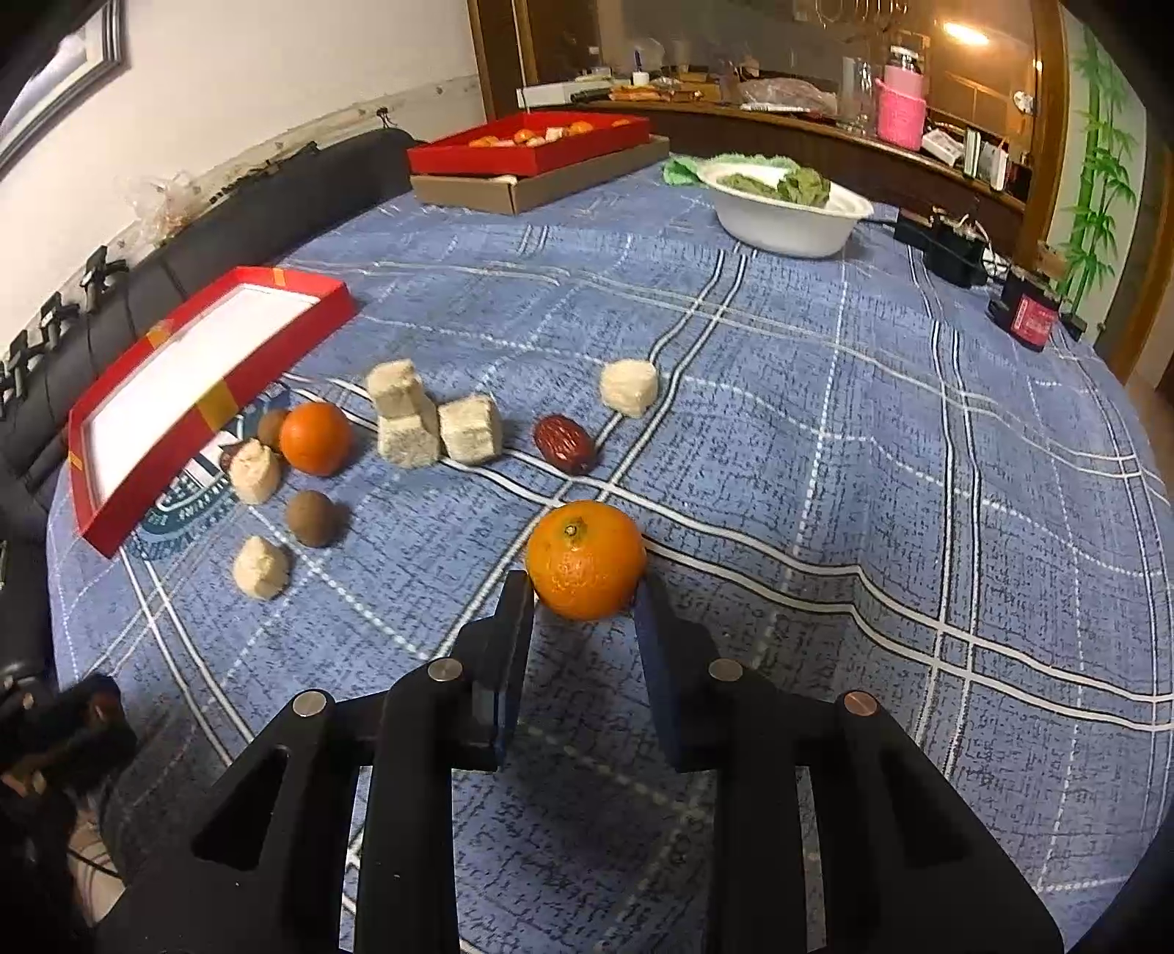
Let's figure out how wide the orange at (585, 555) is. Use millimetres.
About 30mm across.

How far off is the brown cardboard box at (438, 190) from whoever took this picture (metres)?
Its depth is about 0.441m.

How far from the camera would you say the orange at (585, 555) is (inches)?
The camera is 4.3in from the orange at (585, 555).

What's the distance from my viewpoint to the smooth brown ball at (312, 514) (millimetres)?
Maybe 151mm.

